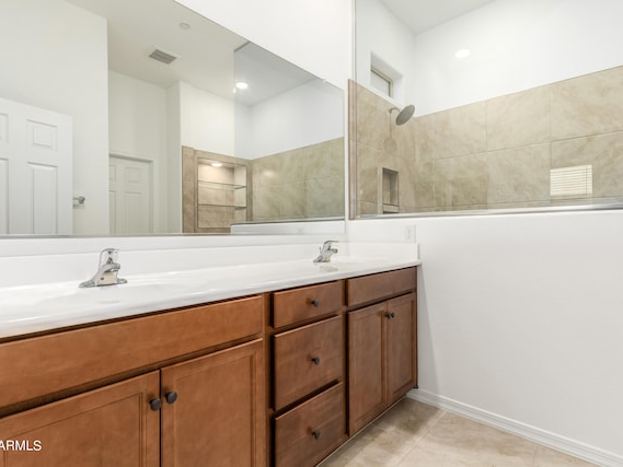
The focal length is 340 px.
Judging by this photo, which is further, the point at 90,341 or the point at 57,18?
the point at 57,18

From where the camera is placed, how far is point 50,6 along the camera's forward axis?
114cm

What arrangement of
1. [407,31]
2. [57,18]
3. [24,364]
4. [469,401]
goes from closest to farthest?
[24,364] → [57,18] → [469,401] → [407,31]

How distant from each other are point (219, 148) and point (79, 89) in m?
0.58

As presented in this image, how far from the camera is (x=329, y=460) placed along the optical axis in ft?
4.77

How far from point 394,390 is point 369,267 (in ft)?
2.24

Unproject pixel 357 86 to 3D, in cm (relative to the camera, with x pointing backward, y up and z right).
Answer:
(-251, 109, 34)

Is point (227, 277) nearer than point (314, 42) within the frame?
Yes

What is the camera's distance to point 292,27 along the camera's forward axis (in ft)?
6.68

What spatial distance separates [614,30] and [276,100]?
2264 millimetres

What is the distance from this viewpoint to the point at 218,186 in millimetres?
1610

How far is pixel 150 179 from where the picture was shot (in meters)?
1.37

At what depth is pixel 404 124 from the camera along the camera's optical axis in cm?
283

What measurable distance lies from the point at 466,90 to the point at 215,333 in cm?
277

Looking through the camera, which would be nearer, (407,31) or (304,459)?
(304,459)

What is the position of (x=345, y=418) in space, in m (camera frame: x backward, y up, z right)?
(-1.42, -0.78, 0.14)

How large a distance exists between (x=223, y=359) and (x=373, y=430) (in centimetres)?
109

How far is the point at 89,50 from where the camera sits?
3.91 ft

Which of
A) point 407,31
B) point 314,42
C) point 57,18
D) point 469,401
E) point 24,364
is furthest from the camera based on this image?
point 407,31

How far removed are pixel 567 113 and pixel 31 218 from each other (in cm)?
306

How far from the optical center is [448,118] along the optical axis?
2793mm

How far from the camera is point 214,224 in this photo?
1.59 metres

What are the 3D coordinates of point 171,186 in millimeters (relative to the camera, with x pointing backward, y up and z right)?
(-1420, 198, -588)
